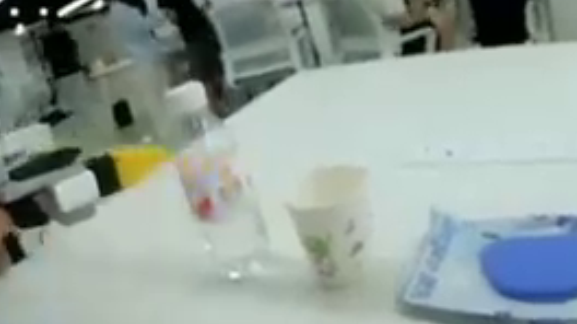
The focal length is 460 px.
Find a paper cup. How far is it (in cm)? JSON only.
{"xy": [333, 217], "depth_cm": 32.9}
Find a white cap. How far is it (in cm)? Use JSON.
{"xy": [182, 99], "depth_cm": 37.6}
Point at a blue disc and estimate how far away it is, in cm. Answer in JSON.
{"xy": [556, 268], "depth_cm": 25.9}
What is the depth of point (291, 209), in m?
0.350
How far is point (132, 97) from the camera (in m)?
4.427
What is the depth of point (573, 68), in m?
0.628
